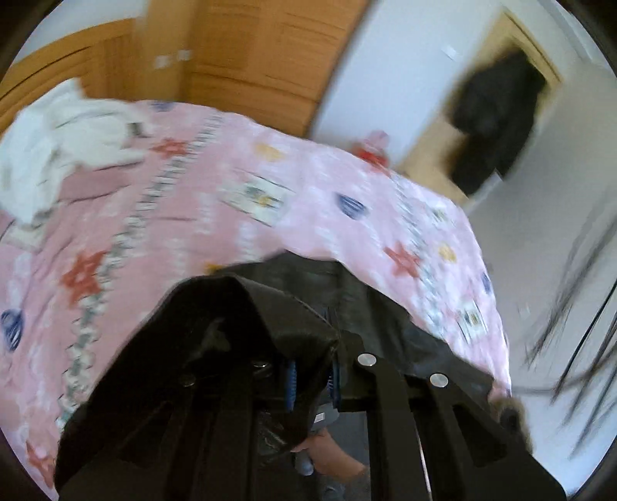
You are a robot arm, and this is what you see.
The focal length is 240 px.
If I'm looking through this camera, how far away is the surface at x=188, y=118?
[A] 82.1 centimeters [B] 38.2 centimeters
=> [A] 82.1 centimeters
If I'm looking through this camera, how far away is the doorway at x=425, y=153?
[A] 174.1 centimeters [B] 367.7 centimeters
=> [A] 174.1 centimeters
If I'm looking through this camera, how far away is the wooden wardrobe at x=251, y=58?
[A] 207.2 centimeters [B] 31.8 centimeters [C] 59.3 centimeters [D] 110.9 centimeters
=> [D] 110.9 centimeters
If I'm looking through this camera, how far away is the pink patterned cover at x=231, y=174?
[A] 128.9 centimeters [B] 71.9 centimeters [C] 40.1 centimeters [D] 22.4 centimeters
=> [B] 71.9 centimeters
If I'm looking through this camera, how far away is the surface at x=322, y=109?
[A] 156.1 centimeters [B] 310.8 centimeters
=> [A] 156.1 centimeters
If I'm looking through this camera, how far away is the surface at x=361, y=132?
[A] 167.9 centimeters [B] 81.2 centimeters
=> [A] 167.9 centimeters
